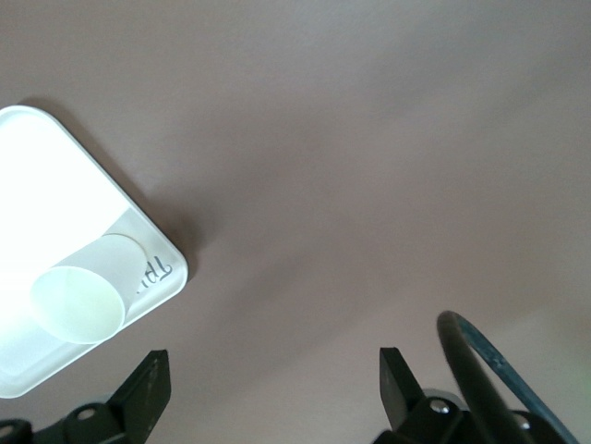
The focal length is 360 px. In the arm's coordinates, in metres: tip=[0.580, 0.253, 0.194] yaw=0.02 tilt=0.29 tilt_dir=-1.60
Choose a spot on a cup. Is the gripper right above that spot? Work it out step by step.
Cup: at (80, 300)
Spot straight below the gripper: (286, 206)
Offset right in the picture ≈ -0.192 m
Offset up in the picture ≈ -0.073 m
Picture right, in the arm's axes = (cos(yaw), sin(yaw)) = (cos(0.02), sin(0.02)) = (1.000, 0.020)
Picture up, in the arm's axes = (-sin(yaw), cos(yaw)) = (-0.020, 1.000)
Move = offset right * picture right + offset up * picture up = -0.192 * (1.000, 0.020) + (-0.073) * (-0.020, 1.000) = (-0.191, -0.077) m
Goal = tip + move = (0.580, 0.253) + (-0.191, -0.077) = (0.389, 0.176) m
Length of the move = sqrt((-0.191)^2 + (-0.077)^2) = 0.206 m
Lined up (within 0.02 m)? 0.206 >= 0.02, so no
